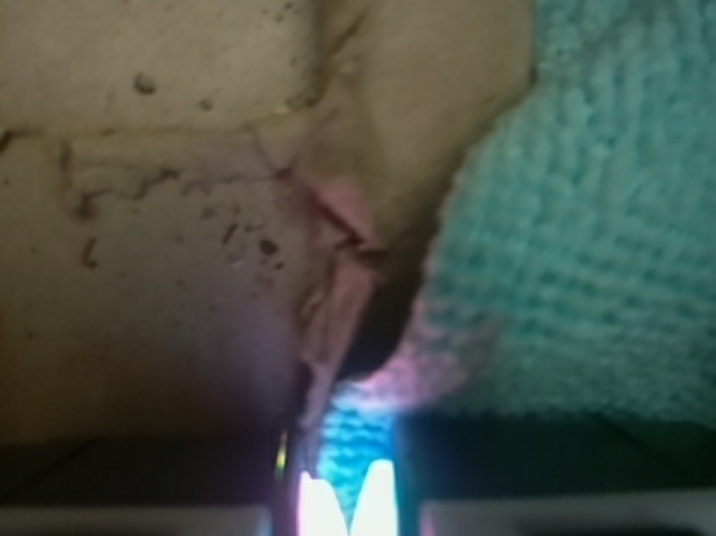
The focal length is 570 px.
* **sensor-to-blue cloth at pixel column 662, row 247 distance (m):** 0.05
* **camera depth of the surface at column 463, row 379 (m):** 0.06
* **the surface at column 363, row 240 depth from viewpoint (m):** 0.06
* **line length the blue cloth at pixel column 662, row 247 to the surface at column 363, row 240 (m):** 0.03
* **the surface at column 437, row 24 depth (from camera) (m):** 0.06
* **measured distance the surface at column 329, row 273 to the surface at column 463, row 379 (m):** 0.02
* **depth of the surface at column 487, row 134 (m):** 0.06
* **depth of the surface at column 57, row 434 (m):** 0.06
